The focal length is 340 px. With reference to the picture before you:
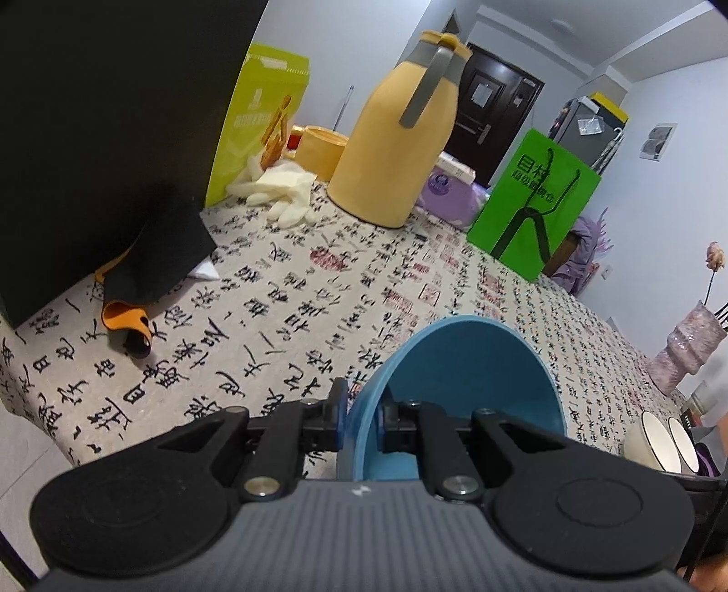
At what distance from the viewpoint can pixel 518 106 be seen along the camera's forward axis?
12.746 ft

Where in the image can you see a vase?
(686, 345)

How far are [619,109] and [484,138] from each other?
2258 millimetres

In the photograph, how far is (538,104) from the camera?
12.280ft

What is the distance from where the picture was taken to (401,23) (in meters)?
2.09

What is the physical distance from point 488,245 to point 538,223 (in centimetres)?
11.7

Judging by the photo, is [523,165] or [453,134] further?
[453,134]

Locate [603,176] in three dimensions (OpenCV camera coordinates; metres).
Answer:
(2.220, -1.160, 2.390)

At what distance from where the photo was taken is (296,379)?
0.815ft

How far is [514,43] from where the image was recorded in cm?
338.4

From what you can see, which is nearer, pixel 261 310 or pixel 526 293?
pixel 261 310

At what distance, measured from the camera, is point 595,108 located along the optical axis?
7.271 ft

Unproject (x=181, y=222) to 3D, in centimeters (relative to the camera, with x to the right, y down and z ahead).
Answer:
(-16.5, -7.4, 27.4)

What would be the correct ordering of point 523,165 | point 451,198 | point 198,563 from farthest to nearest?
point 451,198 > point 523,165 > point 198,563

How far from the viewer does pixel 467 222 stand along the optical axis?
693mm

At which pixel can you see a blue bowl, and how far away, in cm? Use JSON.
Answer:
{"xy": [468, 391], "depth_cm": 20.1}

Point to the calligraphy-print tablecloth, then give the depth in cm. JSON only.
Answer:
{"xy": [282, 318], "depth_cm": 29.1}

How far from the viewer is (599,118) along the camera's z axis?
7.326 ft

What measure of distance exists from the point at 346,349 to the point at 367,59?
114.95 inches

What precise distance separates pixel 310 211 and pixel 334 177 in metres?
0.12
